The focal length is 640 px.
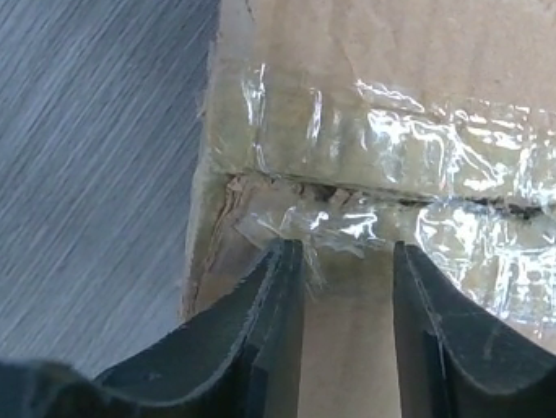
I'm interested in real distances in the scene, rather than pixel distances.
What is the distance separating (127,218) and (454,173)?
0.495ft

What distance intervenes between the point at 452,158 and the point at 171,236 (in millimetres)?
144

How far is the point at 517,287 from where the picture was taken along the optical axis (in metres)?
0.144

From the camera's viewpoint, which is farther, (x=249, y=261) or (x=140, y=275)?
(x=140, y=275)

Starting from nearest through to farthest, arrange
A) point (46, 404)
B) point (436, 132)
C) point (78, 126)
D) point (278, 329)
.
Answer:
1. point (46, 404)
2. point (278, 329)
3. point (436, 132)
4. point (78, 126)

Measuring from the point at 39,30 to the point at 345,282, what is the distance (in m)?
0.158

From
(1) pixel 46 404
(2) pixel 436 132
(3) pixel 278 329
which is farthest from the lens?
(2) pixel 436 132

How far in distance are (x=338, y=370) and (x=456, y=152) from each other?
0.057 meters

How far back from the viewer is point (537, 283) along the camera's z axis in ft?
0.471

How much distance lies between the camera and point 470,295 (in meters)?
0.144

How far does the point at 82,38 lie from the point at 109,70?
1.5cm

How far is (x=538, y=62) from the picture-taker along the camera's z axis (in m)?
0.131

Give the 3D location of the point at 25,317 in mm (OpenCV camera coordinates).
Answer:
(-97, 42, 264)

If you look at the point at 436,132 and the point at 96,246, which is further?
the point at 96,246

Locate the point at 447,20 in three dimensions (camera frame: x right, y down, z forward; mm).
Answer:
(36, -40, 130)

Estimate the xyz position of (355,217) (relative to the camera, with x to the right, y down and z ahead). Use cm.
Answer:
(1.7, 0.2, 14.1)

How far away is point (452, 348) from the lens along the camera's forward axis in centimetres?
8.3

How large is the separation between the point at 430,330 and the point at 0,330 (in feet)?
0.720

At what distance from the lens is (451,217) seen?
0.140 m

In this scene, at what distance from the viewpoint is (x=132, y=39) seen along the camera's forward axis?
0.776 ft

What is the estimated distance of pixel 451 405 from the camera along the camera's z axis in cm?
6.2

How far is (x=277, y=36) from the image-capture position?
0.132m
